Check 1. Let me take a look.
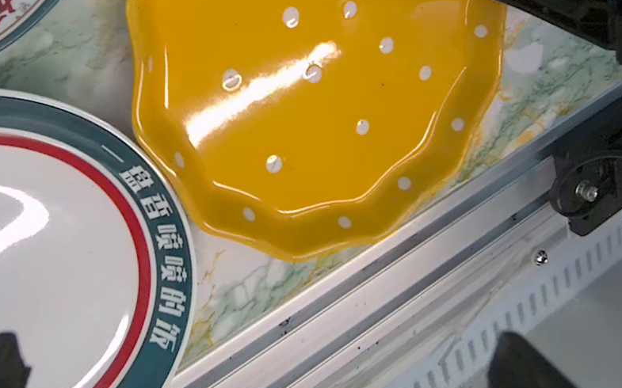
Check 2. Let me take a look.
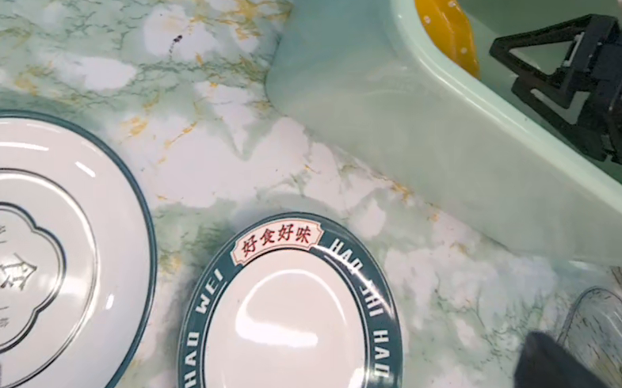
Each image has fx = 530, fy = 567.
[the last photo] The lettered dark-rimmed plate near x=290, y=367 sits 42.8 cm from the camera.
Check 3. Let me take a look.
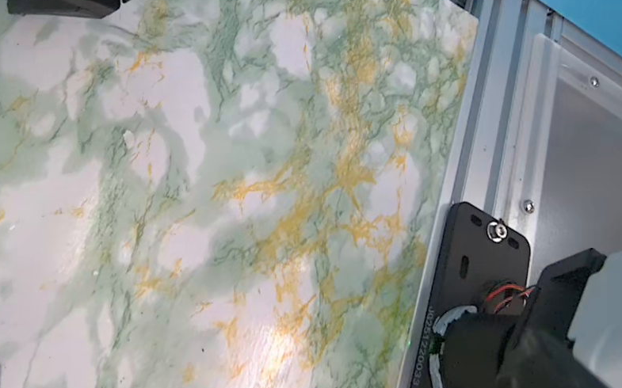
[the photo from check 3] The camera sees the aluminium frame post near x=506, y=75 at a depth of 48.5 cm.
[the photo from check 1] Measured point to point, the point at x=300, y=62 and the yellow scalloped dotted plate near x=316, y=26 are 1.8 cm apart.
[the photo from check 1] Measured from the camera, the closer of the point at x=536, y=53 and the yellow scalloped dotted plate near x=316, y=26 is the yellow scalloped dotted plate near x=316, y=26.
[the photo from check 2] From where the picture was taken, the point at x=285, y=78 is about 39.7 cm away.
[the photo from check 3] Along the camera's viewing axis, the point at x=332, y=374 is 37.4 cm out.
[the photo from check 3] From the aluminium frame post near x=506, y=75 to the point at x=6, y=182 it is 40.6 cm.
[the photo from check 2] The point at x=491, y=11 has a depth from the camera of 56.9 cm.
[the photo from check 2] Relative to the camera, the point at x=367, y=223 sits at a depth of 48.0 cm.
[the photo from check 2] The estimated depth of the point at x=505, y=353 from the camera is 55.1 cm.
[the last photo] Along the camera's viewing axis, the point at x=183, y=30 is 35.7 cm out.
